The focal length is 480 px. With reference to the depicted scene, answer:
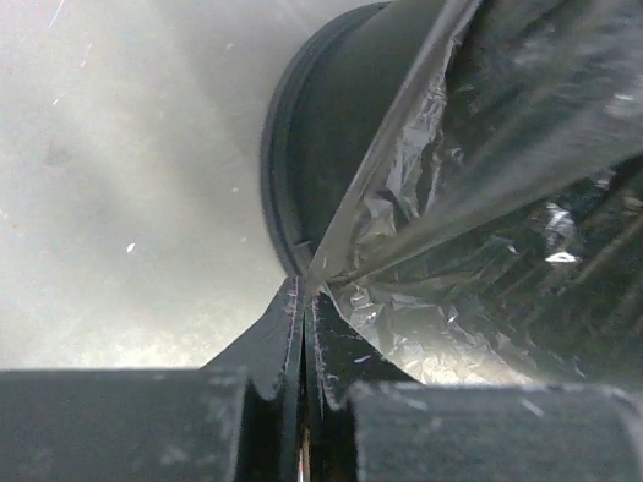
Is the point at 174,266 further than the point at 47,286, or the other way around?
the point at 174,266

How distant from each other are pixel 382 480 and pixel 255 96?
26.1cm

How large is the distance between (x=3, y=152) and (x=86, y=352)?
4.03 inches

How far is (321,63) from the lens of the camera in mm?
278

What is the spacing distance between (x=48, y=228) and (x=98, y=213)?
2.3 centimetres

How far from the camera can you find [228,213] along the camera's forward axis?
263mm

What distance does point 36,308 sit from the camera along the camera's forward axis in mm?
219

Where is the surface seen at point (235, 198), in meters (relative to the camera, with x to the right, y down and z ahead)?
(-0.048, -0.024, 0.264)

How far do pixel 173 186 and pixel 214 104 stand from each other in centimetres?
5.1

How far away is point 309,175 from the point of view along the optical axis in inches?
10.39

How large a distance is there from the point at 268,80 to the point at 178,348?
158 mm

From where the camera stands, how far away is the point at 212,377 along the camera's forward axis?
0.034 meters

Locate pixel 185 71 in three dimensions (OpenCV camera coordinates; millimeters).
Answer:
(-73, -91, 250)

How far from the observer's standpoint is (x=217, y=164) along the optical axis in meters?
0.259

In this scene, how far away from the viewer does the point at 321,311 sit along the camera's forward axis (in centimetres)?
11.3

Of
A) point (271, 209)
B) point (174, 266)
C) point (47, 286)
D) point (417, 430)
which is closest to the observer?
point (417, 430)

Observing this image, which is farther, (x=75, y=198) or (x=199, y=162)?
(x=199, y=162)

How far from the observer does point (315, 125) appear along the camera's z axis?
0.262 m

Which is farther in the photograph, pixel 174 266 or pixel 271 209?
pixel 271 209

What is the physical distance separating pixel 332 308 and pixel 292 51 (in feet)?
0.683

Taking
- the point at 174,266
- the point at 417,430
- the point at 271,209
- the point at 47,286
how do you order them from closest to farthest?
the point at 417,430
the point at 47,286
the point at 174,266
the point at 271,209

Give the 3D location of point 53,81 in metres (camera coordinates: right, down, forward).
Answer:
(-0.129, -0.077, 0.220)

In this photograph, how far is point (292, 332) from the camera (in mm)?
100
